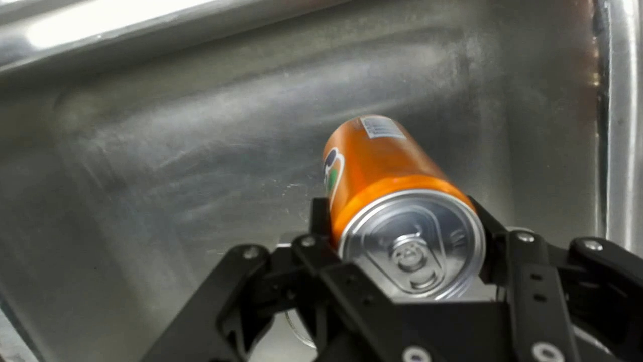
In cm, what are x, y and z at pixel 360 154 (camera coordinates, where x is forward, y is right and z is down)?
(16.1, 1.6, -1.0)

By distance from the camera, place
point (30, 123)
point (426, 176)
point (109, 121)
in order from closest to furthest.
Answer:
point (426, 176)
point (30, 123)
point (109, 121)

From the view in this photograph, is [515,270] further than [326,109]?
No

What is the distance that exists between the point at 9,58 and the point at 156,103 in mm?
127

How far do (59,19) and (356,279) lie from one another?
17.5 centimetres

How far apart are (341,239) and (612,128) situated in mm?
148

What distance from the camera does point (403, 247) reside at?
0.445 ft

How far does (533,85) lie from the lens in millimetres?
225

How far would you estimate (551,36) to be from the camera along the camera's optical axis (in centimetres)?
19.5

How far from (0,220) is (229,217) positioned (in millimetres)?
161

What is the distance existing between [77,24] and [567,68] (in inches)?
9.46

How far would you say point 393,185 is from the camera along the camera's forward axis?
131mm

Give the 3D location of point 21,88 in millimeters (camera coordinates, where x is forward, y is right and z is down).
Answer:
(232, -192, -56)

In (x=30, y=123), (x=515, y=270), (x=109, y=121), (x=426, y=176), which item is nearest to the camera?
(x=515, y=270)

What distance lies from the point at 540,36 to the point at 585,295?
15.0cm

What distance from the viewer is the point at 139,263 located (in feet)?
1.127

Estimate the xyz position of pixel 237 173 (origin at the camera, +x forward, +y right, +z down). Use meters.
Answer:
(0.326, -0.077, -0.003)

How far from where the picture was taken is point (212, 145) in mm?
315

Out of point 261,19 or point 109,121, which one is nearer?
point 261,19

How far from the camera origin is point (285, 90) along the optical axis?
29.6 centimetres

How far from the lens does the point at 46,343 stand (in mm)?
248

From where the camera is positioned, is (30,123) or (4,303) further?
(30,123)

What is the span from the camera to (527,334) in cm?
7.4
